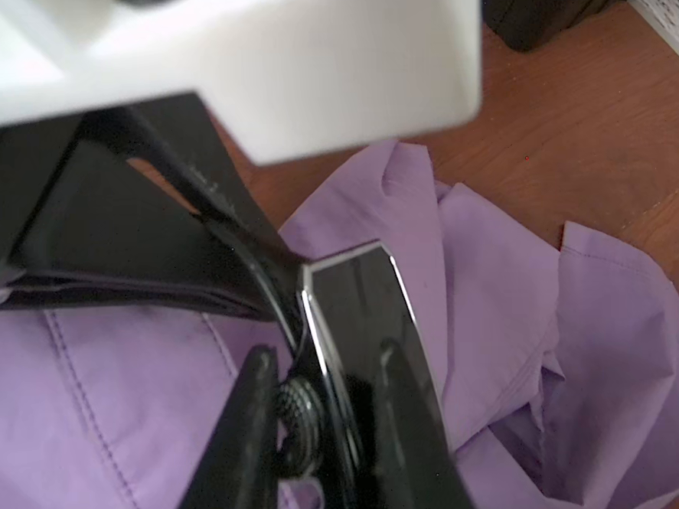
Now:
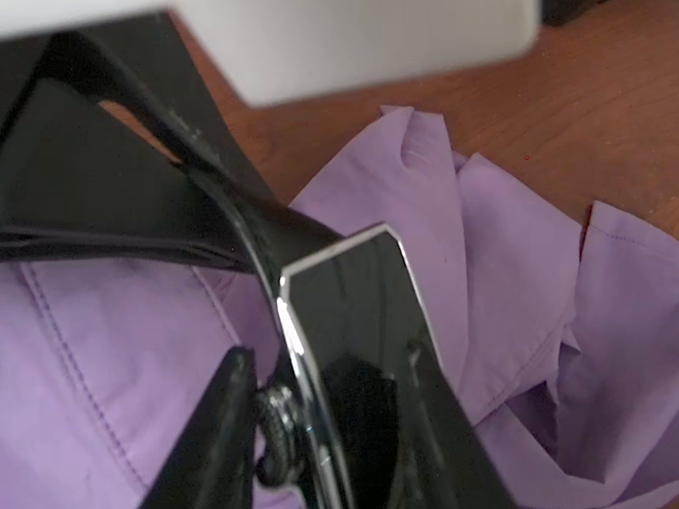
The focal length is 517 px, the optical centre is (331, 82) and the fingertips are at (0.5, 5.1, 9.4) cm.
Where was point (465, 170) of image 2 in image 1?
[447, 199]
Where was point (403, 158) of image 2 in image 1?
[384, 186]
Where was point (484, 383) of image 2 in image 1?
[465, 407]
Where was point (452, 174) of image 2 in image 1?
[434, 203]
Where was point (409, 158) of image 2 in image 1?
[390, 186]
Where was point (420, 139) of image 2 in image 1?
[402, 169]
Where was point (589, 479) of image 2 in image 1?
[569, 501]
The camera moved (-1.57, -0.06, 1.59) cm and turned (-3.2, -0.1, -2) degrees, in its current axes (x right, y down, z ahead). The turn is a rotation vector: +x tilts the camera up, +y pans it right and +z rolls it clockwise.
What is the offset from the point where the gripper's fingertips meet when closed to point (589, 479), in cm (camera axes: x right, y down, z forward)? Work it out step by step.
In image 1: (569, 501)
Lens distortion: small
With the camera's turn undone = (569, 501) rotated by (3.2, 0.1, 2) degrees = (546, 463)
Disparity in x = 546 - 589 = -43 px
Pixels from centre = 546 - 331 = 215 px
Depth = (focal length * move right - pixels from centre * move ahead) / disparity = (517 * (-1.57) - 215 * 1.59) / (-43) = (-811.69 - 341.85) / (-43) = -1153.54 / (-43) = 26.8 cm
Right of the camera: about 13.5 cm
Down from the camera: about 19.3 cm
From the fingertips = (right, down, depth) - fingertips = (13.5, 19.3, 26.8) - (0.5, 5.1, 9.4) = (13.0, 14.2, 17.4) cm
Between the fingers? no
